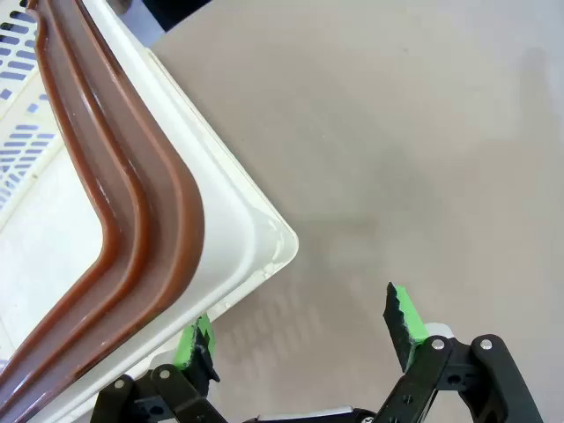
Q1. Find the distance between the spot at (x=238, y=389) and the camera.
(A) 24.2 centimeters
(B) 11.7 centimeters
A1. (A)

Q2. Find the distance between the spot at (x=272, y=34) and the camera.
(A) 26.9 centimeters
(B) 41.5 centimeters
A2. (A)

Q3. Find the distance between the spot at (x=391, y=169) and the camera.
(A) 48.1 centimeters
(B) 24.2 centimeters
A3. (B)

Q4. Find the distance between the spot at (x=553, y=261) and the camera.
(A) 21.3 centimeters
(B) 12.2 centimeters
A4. (A)

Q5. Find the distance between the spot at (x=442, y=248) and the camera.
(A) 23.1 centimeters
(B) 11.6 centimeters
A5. (A)

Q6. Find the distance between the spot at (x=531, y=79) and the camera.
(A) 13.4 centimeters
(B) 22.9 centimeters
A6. (B)

